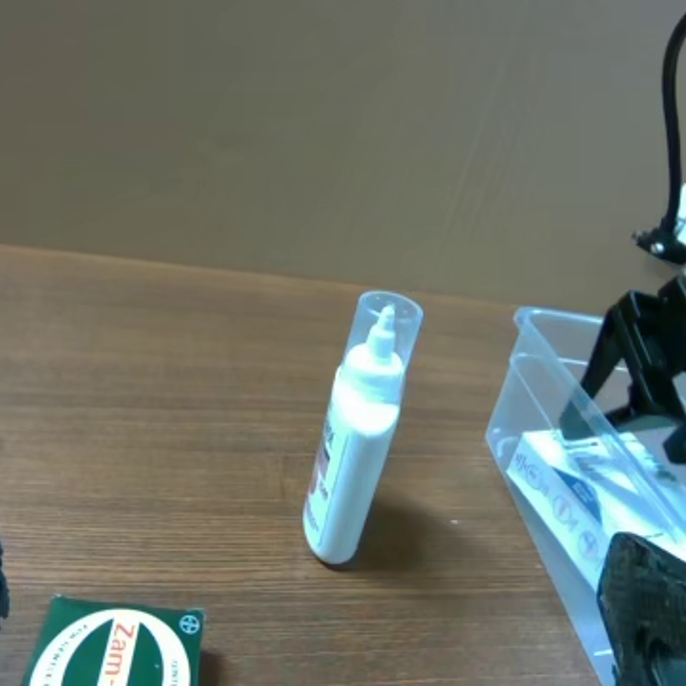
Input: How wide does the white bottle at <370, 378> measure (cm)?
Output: 3
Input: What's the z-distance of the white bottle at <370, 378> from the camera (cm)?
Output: 28
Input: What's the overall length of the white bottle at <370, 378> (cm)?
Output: 14
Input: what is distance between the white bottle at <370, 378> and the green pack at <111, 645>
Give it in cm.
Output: 15
